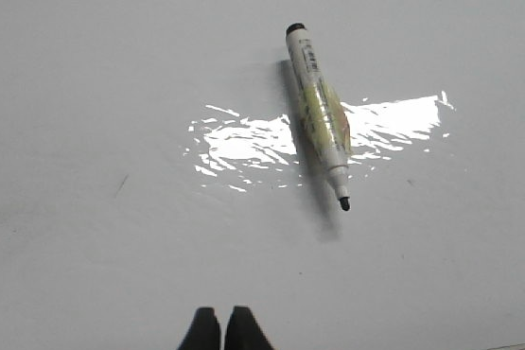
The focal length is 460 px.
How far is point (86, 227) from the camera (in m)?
0.276
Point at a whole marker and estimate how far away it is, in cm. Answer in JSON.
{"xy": [322, 111], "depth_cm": 28.6}
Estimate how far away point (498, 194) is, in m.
0.289
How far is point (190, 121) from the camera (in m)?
0.304
